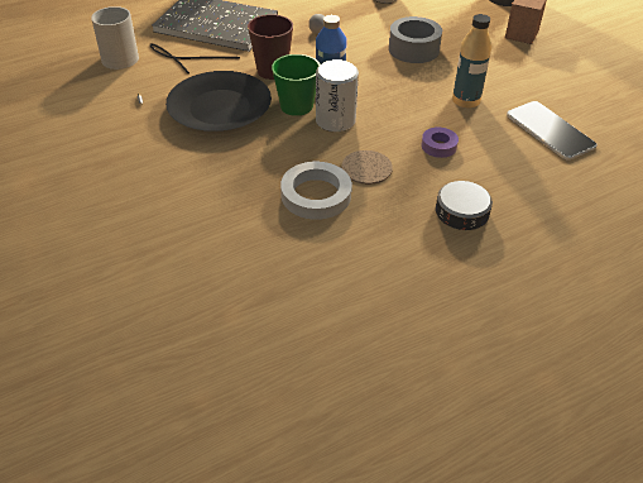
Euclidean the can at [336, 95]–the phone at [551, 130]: 15.6 inches
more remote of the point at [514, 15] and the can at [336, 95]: The point at [514, 15]
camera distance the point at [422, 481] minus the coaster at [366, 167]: -14.9 inches
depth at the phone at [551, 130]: 49.3 inches
